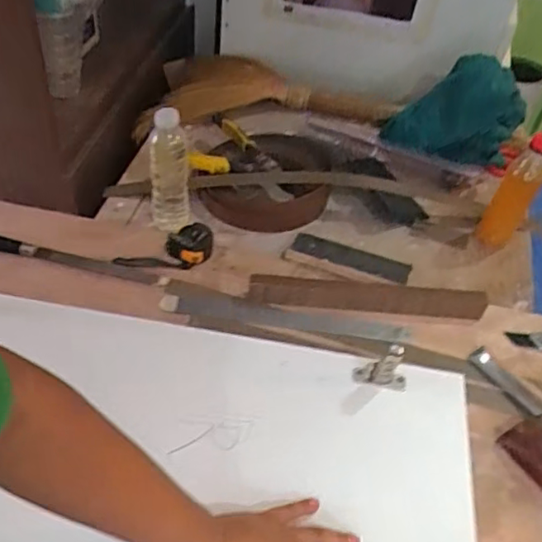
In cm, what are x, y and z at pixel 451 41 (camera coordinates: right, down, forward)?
(33.8, -43.2, 123.9)

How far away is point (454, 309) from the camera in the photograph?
2.706 feet

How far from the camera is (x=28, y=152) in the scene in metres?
1.068

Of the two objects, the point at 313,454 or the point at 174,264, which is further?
the point at 174,264

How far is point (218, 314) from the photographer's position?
31.49 inches

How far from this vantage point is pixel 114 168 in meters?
1.143

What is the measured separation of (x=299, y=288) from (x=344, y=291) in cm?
6.0

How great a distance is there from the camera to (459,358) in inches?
31.20

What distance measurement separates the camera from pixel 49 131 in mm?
1047

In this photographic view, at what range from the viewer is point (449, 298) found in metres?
0.827

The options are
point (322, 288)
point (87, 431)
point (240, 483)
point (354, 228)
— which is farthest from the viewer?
point (354, 228)

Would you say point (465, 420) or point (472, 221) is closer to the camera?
point (465, 420)

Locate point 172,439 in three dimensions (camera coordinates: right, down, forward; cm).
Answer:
(-10.8, 18.6, 63.0)

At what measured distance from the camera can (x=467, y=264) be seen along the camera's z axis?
0.945 meters

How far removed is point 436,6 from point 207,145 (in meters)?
0.490

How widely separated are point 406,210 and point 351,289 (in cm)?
21.2

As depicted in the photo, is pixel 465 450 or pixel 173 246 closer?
pixel 465 450

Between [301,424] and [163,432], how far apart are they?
0.513 feet

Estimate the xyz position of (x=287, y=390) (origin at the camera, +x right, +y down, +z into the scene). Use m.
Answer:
(0.019, 0.141, 0.694)

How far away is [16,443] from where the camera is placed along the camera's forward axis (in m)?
0.373

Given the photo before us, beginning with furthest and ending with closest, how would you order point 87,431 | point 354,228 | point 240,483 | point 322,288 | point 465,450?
1. point 354,228
2. point 322,288
3. point 465,450
4. point 240,483
5. point 87,431

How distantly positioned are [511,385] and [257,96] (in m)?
0.685

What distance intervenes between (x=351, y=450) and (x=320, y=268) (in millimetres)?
298
